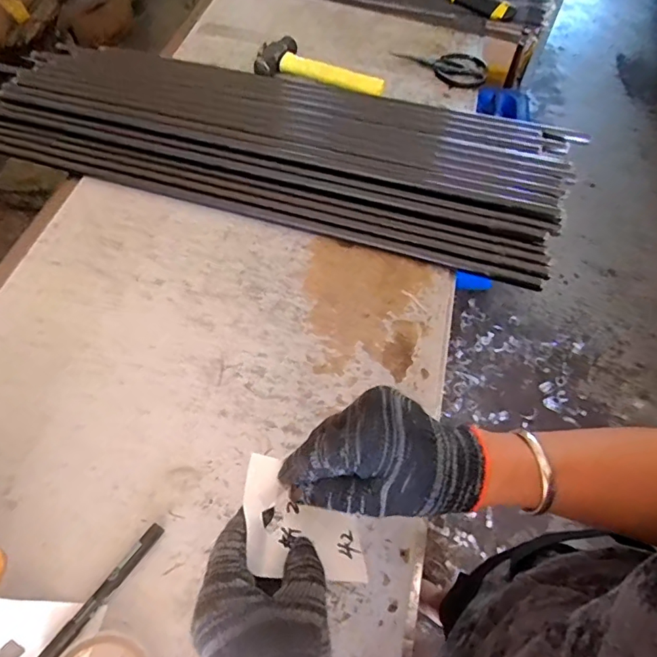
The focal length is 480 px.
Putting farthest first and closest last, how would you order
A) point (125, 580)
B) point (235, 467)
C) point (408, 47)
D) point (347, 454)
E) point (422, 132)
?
point (408, 47)
point (422, 132)
point (235, 467)
point (125, 580)
point (347, 454)

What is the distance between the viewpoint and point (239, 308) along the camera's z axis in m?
0.623

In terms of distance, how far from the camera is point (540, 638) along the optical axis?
0.277 metres

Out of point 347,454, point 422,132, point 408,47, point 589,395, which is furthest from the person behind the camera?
point 589,395

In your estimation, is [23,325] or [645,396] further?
[645,396]

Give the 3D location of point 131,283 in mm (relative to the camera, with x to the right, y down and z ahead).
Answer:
(-259, -59, 634)

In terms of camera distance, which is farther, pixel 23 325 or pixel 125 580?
pixel 23 325

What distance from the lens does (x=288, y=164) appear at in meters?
0.741

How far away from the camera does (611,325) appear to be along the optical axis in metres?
1.615

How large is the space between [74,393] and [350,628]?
392 mm

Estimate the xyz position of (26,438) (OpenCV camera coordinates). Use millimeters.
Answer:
(-331, 121, 529)

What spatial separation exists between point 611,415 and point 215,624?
147.0 cm

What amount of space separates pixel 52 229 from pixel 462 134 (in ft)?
2.084

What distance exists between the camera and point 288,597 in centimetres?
28.2

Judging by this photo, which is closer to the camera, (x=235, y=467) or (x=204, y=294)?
(x=235, y=467)

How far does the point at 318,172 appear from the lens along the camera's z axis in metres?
0.730

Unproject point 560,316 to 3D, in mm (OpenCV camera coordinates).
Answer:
(772, -39, 1601)

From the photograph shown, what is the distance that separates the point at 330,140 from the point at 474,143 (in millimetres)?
224

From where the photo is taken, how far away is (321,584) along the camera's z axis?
29.3 cm

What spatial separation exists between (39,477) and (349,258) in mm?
453

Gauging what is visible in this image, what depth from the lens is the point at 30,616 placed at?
17.27 inches

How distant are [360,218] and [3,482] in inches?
21.25

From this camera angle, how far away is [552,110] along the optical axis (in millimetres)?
2262
